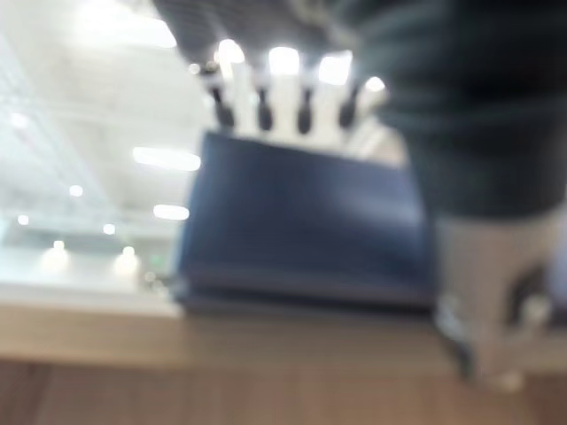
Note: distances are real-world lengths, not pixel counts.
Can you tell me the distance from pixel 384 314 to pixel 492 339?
0.185ft

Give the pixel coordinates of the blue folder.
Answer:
(300, 222)

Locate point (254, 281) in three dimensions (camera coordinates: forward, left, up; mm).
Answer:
(138, 17, -26)

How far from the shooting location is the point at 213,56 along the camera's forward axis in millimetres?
115

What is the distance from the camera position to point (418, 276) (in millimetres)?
153

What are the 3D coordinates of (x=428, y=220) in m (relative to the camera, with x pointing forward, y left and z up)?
(0.092, -0.046, 0.003)

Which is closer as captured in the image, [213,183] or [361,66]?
[361,66]

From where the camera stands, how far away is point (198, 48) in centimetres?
11.0

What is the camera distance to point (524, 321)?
10.8 centimetres

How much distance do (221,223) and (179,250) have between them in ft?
0.08

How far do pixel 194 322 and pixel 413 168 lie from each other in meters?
0.13

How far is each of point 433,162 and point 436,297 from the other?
0.11 m

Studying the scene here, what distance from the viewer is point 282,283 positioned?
140 mm

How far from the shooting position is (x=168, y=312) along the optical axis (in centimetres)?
15.3

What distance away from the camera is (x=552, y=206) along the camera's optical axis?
77 mm

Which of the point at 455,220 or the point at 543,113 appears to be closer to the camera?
the point at 543,113

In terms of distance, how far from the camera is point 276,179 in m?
0.16

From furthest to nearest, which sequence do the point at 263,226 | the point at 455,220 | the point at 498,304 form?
the point at 263,226
the point at 498,304
the point at 455,220
